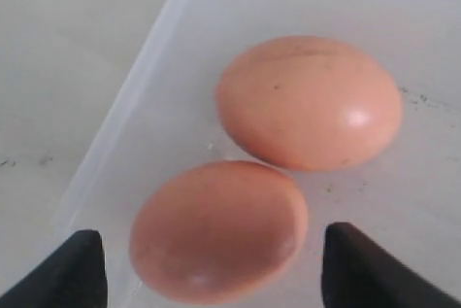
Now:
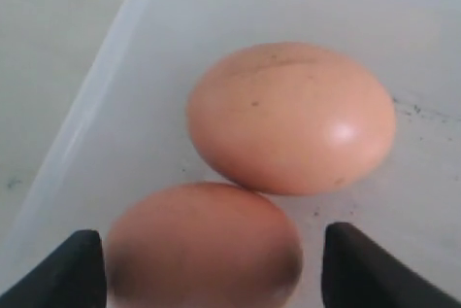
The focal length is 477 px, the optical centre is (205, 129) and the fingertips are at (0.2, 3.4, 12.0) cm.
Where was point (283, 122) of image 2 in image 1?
[302, 106]
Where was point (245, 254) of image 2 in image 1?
[260, 224]
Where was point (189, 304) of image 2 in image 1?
[205, 270]
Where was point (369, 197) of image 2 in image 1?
[376, 176]
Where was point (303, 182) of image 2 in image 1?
[317, 160]
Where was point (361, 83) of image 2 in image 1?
[373, 74]
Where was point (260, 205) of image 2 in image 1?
[277, 180]
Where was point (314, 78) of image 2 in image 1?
[331, 68]
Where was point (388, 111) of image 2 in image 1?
[396, 100]
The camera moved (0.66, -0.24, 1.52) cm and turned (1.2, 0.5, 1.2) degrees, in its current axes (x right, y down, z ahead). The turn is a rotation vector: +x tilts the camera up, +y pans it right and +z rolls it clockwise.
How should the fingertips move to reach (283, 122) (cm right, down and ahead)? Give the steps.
Match in image 1: (302, 106)
Lens distortion: small
Corrected for the turn = (302, 106) rotated by (-1.2, -0.5, -1.2) degrees = (297, 114)
Parallax in x = 297 - 283 = 14 px
Pixels from centre = 297 - 205 = 92 px
Depth = (focal length * move right - pixels from centre * move ahead) / parallax = (477 * 0.66 - 92 * 1.52) / 14 = (314.82 - 139.84) / 14 = 174.98 / 14 = 12.5 cm
Right of the camera = (x - centre x) * depth / focal length = (283 - 205) * 12.5 / 477 = 2.0 cm
Down from the camera = (y - centre y) * depth / focal length = (122 - 129) * 12.5 / 477 = -0.2 cm
From the fingertips = (right, down, depth) - fingertips = (2.0, -0.2, 12.5) - (0.2, 3.4, 12.0) = (1.8, -3.6, 0.5) cm
Between the fingers? no
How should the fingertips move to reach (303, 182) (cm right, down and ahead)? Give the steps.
Match in image 1: (317, 160)
Lens distortion: small
Corrected for the turn = (317, 160) rotated by (-1.2, -0.5, -1.2) degrees = (314, 168)
Parallax in y = 168 - 182 = -14 px
Pixels from centre = 168 - 129 = 39 px
Depth = (focal length * move down - pixels from centre * move ahead) / parallax = (477 * (-0.24) - 39 * 1.52) / (-14) = (-114.48 - 59.28) / (-14) = -173.76 / (-14) = 12.4 cm
Right of the camera = (x - centre x) * depth / focal length = (303 - 205) * 12.4 / 477 = 2.5 cm
Down from the camera = (y - centre y) * depth / focal length = (182 - 129) * 12.4 / 477 = 1.4 cm
From the fingertips = (right, down, depth) - fingertips = (2.5, 1.4, 12.4) - (0.2, 3.4, 12.0) = (2.3, -2.0, 0.4) cm
Between the fingers? maybe
